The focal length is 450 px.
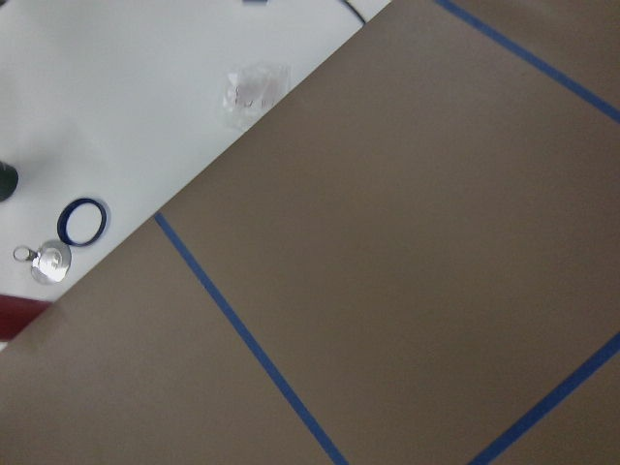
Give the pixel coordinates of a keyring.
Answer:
(46,262)

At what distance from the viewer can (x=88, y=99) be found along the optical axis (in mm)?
691

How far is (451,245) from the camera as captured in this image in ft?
1.38

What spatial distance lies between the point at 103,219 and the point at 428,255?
0.45 m

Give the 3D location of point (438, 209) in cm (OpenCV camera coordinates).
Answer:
(12.3, -2.4, 43.2)

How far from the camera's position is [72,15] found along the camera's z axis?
29.44 inches

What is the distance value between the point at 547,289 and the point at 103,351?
1.465 ft

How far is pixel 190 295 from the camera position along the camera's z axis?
1.556 feet

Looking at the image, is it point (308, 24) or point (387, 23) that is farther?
point (308, 24)

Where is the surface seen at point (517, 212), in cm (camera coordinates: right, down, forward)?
(19.1, -2.0, 41.3)

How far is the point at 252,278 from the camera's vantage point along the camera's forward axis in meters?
0.46

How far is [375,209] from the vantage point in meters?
0.45

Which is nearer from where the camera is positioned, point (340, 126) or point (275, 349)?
point (275, 349)

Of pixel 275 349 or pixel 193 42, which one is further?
pixel 193 42

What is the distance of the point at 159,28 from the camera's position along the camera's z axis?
2.266 feet

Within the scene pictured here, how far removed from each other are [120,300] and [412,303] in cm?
31.3

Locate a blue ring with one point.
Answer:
(81,220)

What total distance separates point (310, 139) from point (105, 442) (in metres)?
0.38

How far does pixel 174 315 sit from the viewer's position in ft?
1.55
